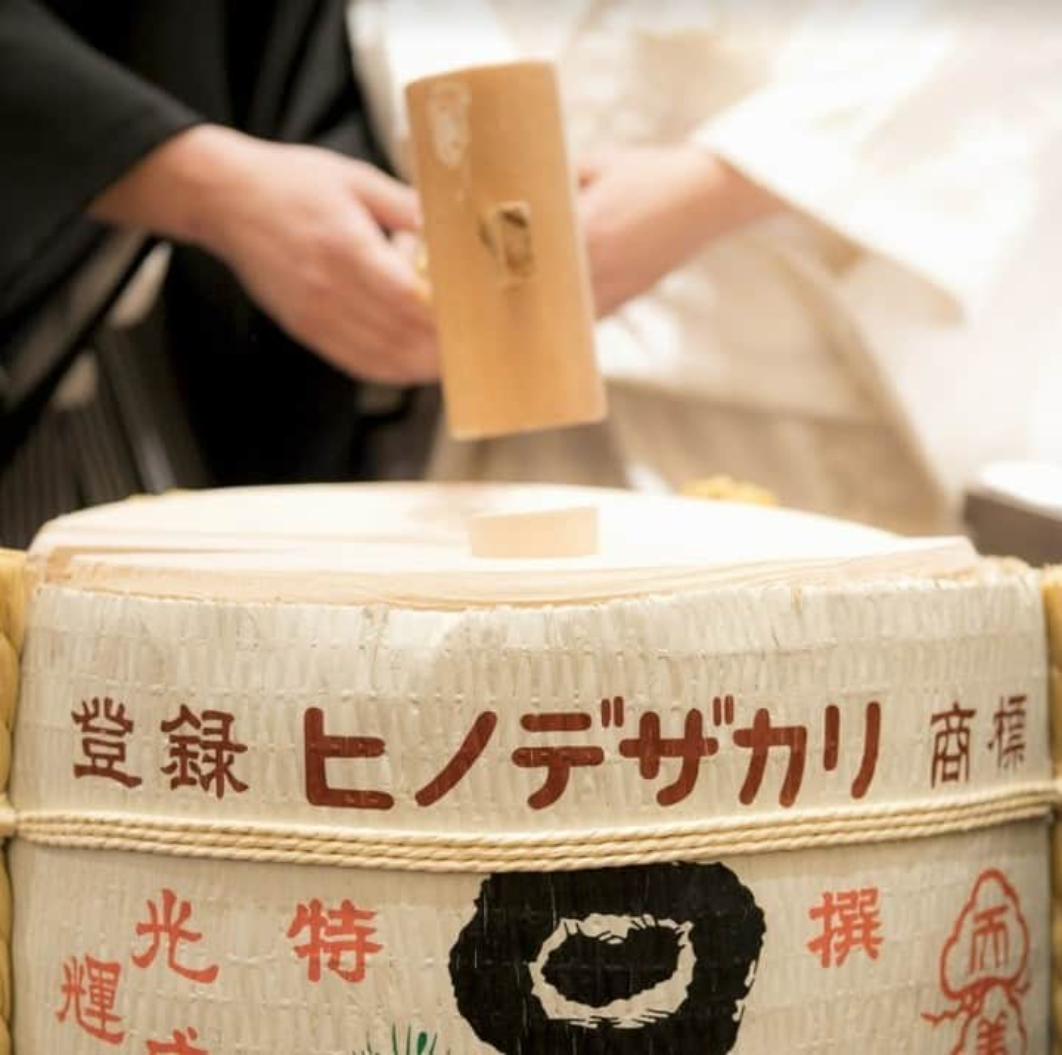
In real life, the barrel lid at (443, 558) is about 353 millimeters long.
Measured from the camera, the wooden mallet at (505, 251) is 886 millimeters away.
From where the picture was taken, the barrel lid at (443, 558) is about 813 millimeters away.
